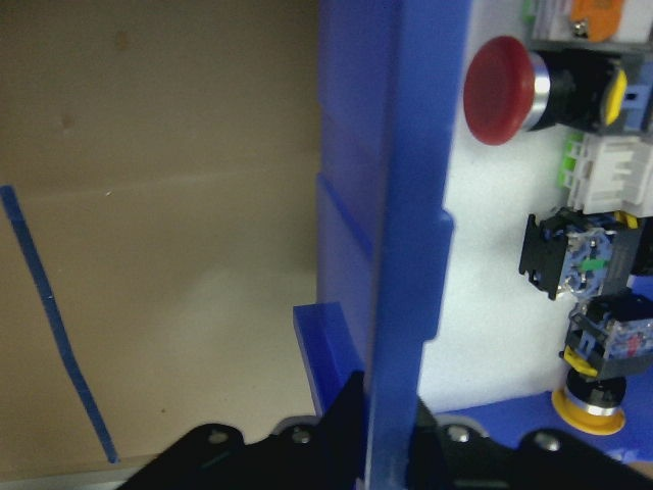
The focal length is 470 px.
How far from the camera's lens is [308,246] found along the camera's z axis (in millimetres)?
292

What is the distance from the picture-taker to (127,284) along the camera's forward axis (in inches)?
11.87

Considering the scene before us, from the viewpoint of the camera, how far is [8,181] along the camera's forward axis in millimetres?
275

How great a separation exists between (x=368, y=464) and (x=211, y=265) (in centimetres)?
20.1

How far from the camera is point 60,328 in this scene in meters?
0.316

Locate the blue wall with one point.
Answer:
(398,204)

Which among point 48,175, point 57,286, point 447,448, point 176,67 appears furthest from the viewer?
point 57,286

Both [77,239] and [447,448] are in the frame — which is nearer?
[447,448]

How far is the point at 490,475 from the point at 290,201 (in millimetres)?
205

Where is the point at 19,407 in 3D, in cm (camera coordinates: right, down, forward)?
(-22.8, 11.9, 34.5)

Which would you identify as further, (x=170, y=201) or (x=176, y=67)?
(x=170, y=201)

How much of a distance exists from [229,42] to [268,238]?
0.367ft

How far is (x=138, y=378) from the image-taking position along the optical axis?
334 mm

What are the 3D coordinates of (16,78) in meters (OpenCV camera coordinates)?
(-0.168, -0.090, 0.252)

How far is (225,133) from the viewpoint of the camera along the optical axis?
26.3 centimetres

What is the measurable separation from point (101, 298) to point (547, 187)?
0.277 metres

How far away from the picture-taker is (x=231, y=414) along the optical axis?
0.349m

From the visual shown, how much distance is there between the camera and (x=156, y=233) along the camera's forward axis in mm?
287
